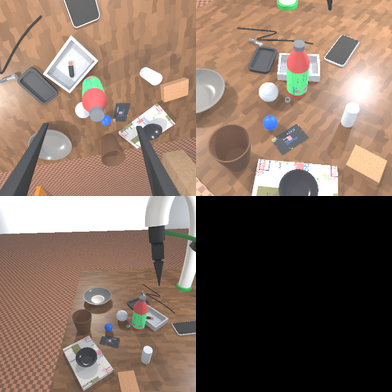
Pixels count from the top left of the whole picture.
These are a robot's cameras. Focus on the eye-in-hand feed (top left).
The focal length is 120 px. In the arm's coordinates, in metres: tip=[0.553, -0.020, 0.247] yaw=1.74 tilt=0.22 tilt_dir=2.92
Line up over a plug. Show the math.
Plug: pixel (71, 69)
Going straight down, the gripper lands at: (86, 71)
Gap right in the image ≈ -0.047 m
Gap up in the image ≈ 0.001 m
Image right, in the arm's axes = (cos(yaw), sin(yaw)) = (cos(1.74), sin(1.74)) = (-0.168, 0.986)
Image up, in the arm's axes = (-sin(yaw), cos(yaw)) = (-0.986, -0.168)
Move = gap right × image right + gap up × image up = -0.047 × (-0.168, 0.986) + 0.001 × (-0.986, -0.168) = (0.007, -0.047) m
Goal = tip + move = (0.553, -0.020) + (0.007, -0.047) = (0.560, -0.067) m
Length of the move = √(0.007² + (-0.047)²) = 0.048 m
Lined up to begin with (within 0.02 m)? 0.048 ≥ 0.02, so no
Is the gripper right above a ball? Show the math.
Ball: pixel (81, 111)
Going straight down, the gripper lands at: (86, 71)
Gap right in the image ≈ -0.017 m
Gap up in the image ≈ -0.122 m
Image right, in the arm's axes = (cos(yaw), sin(yaw)) = (cos(1.74), sin(1.74)) = (-0.168, 0.986)
Image up, in the arm's axes = (-sin(yaw), cos(yaw)) = (-0.986, -0.168)
Move = gap right × image right + gap up × image up = -0.017 × (-0.168, 0.986) + (-0.122) × (-0.986, -0.168) = (0.123, 0.004) m
Goal = tip + move = (0.553, -0.020) + (0.123, 0.004) = (0.676, -0.016) m
Length of the move = √(0.123² + 0.004²) = 0.123 m
Lined up (within 0.02 m)? 0.123 ≥ 0.02, so no
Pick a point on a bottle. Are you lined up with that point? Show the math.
Bottle: pixel (94, 97)
Going straight down, the gripper lands at: (86, 71)
Gap right in the image ≈ 0.014 m
Gap up in the image ≈ -0.028 m
Image right, in the arm's axes = (cos(yaw), sin(yaw)) = (cos(1.74), sin(1.74)) = (-0.168, 0.986)
Image up, in the arm's axes = (-sin(yaw), cos(yaw)) = (-0.986, -0.168)
Move = gap right × image right + gap up × image up = 0.014 × (-0.168, 0.986) + (-0.028) × (-0.986, -0.168) = (0.025, 0.019) m
Goal = tip + move = (0.553, -0.020) + (0.025, 0.019) = (0.578, -0.001) m
Length of the move = √(0.025² + 0.019²) = 0.031 m
Lined up (within 0.02 m)? 0.031 ≥ 0.02, so no
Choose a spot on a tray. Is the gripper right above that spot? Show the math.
Tray: pixel (78, 65)
Going straight down, the gripper lands at: (86, 71)
Gap right in the image ≈ -0.024 m
Gap up in the image ≈ 0.013 m
Image right, in the arm's axes = (cos(yaw), sin(yaw)) = (cos(1.74), sin(1.74)) = (-0.168, 0.986)
Image up, in the arm's axes = (-sin(yaw), cos(yaw)) = (-0.986, -0.168)
Move = gap right × image right + gap up × image up = -0.024 × (-0.168, 0.986) + 0.013 × (-0.986, -0.168) = (-0.009, -0.026) m
Goal = tip + move = (0.553, -0.020) + (-0.009, -0.026) = (0.544, -0.046) m
Length of the move = √((-0.009)² + (-0.026)²) = 0.028 m
Lined up (within 0.02 m)? 0.028 ≥ 0.02, so no
